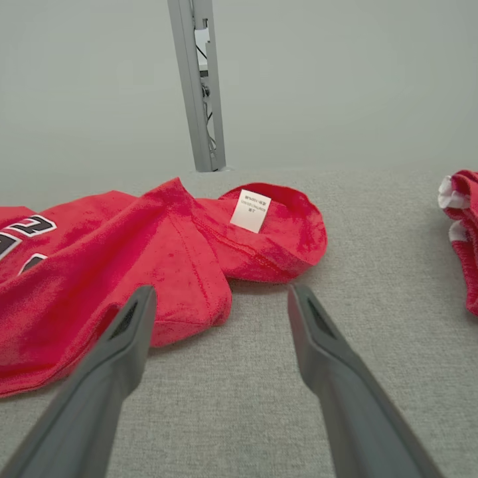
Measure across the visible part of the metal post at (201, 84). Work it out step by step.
True span ≈ 7.0 cm
Edges: (182, 87), (219, 82)
Span in pixels = √((219 − 182)² + (87 − 82)²) = 37 px
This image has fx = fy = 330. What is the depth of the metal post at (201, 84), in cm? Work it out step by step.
Depth = focal length × true span ÷ span in pixels = 330 × 7.0 ÷ 37 = 62.4 cm
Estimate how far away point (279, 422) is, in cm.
16.4
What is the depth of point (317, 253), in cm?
22.8
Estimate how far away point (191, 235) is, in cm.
23.1
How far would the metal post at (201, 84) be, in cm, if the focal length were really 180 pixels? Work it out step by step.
Depth = focal length × true span ÷ span in pixels = 180 × 7.0 ÷ 37 = 34.1 cm
